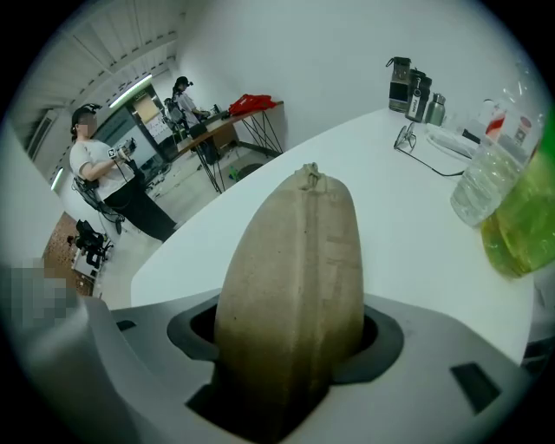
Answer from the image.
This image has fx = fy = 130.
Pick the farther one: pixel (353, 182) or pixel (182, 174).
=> Pixel (182, 174)
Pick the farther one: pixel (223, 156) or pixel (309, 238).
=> Pixel (223, 156)
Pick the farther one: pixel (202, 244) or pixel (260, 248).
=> Pixel (202, 244)
